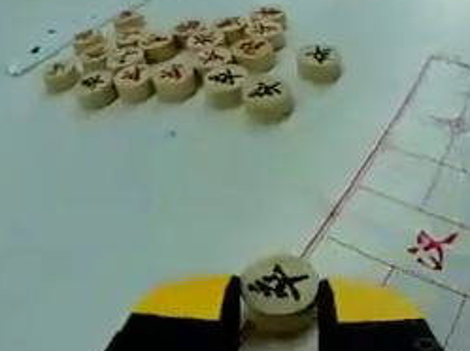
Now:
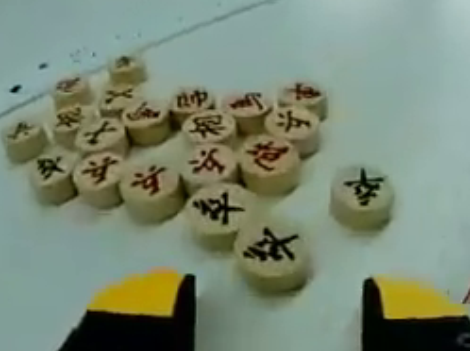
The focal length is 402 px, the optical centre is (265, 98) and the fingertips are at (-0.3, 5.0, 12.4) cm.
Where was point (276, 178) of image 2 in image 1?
[259, 60]
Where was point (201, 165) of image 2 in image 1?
[207, 58]
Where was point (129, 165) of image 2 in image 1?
[154, 68]
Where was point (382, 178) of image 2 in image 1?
[330, 49]
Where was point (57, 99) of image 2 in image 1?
[78, 46]
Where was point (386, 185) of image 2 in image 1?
[334, 52]
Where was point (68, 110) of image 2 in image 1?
[94, 49]
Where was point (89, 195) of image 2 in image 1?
[128, 94]
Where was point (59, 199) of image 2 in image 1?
[103, 102]
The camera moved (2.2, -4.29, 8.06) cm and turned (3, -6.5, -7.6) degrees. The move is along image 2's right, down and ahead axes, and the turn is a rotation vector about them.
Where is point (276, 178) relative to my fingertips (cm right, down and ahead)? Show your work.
In image 1: (259, 60)
Lens distortion: small
With the camera's turn undone = (259, 60) rotated by (-3, 6.5, 7.6) degrees = (308, 84)
Disparity in y = 84 - 178 = -94 px
Pixels from centre = 84 - 98 = -14 px
Depth = (focal length * move down - pixels from centre * move ahead) / disparity = (402 * (-4.29) - (-14) * 8.06) / (-94) = (-1724.58 - (-112.84)) / (-94) = -1611.74 / (-94) = 17.1 cm
Right of the camera = (x - centre x) * depth / focal length = (276 - 265) * 17.1 / 402 = 0.5 cm
Down from the camera = (y - centre y) * depth / focal length = (178 - 98) * 17.1 / 402 = 3.4 cm
From the fingertips = (right, down, depth) - fingertips = (0.5, 3.4, 17.1) - (-0.3, 5.0, 12.4) = (0.8, -1.6, 4.7) cm
If I closed now, would that point be between the fingertips? no
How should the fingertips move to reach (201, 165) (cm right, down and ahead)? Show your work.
In image 1: (207, 58)
Lens distortion: small
With the camera's turn undone = (207, 58) rotated by (-3, 6.5, 7.6) degrees = (257, 75)
Disparity in y = 75 - 165 = -90 px
Pixels from centre = 75 - 98 = -23 px
Depth = (focal length * move down - pixels from centre * move ahead) / disparity = (402 * (-4.29) - (-23) * 8.06) / (-90) = (-1724.58 - (-185.38)) / (-90) = -1539.2 / (-90) = 17.1 cm
Right of the camera = (x - centre x) * depth / focal length = (201 - 265) * 17.1 / 402 = -2.7 cm
Down from the camera = (y - centre y) * depth / focal length = (165 - 98) * 17.1 / 402 = 2.9 cm
From the fingertips = (right, down, depth) - fingertips = (-2.7, 2.9, 17.1) - (-0.3, 5.0, 12.4) = (-2.4, -2.1, 4.7) cm
If I closed now, would that point be between the fingertips? no
